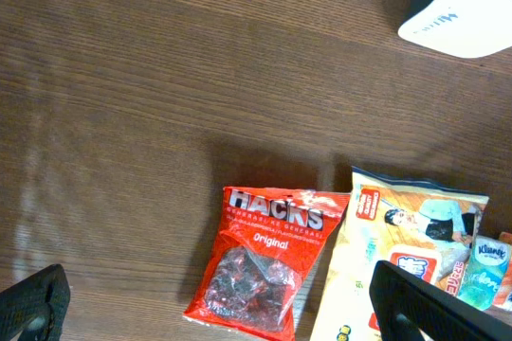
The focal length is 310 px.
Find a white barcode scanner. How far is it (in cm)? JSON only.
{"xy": [468, 28], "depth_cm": 24.8}
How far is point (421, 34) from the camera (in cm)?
27.3
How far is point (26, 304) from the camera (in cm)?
7.5
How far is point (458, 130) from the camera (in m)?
0.310
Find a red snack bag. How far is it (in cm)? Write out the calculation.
Position in the image: (279, 222)
Edge pixels: (216, 239), (310, 269)
Size in the image = √((310 − 216)² + (269 − 239)²) = 99 px
Real size ≈ 9.1 cm
Distance = focal length × real size ÷ size in the image = 310 × 9.1 ÷ 99 = 28.5 cm
